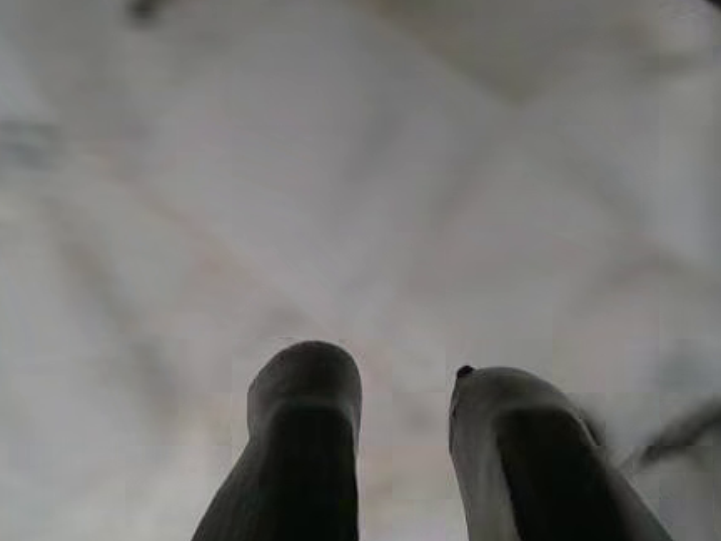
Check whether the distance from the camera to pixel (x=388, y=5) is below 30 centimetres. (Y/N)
N
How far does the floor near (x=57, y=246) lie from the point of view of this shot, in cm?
The floor near (x=57, y=246) sits about 79 centimetres away.
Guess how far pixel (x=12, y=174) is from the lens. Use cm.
Estimated at 81 centimetres.
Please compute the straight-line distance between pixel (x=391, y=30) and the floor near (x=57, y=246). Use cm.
Around 46 centimetres.
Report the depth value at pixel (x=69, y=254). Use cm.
Roughly 79 centimetres from the viewpoint.
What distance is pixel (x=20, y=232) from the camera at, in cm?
Depth: 80 centimetres.
